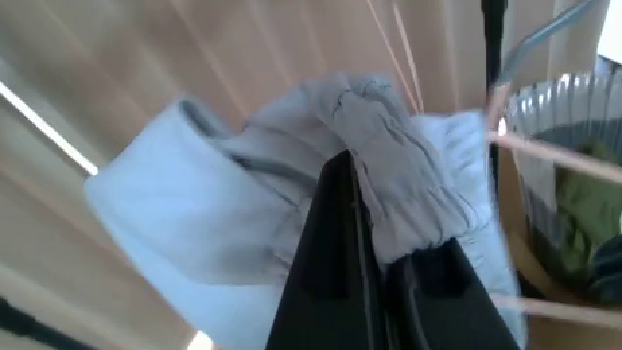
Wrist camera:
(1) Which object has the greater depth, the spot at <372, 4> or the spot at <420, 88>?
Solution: The spot at <420, 88>
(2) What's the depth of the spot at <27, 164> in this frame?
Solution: 0.732 metres
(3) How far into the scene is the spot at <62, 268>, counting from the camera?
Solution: 0.892 metres
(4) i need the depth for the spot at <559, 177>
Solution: 0.834 metres
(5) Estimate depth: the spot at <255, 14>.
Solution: 0.747 metres
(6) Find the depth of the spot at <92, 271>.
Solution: 0.940 metres
